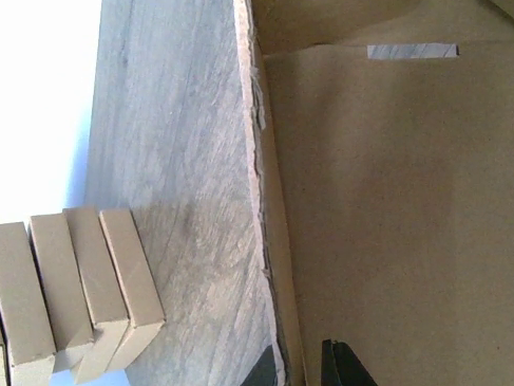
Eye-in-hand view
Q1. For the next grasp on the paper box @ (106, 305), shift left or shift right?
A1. Left

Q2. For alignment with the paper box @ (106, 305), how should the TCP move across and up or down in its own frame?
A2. 19.2 centimetres to the left, 17.0 centimetres down

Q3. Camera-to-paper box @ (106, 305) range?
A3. 39.2 centimetres

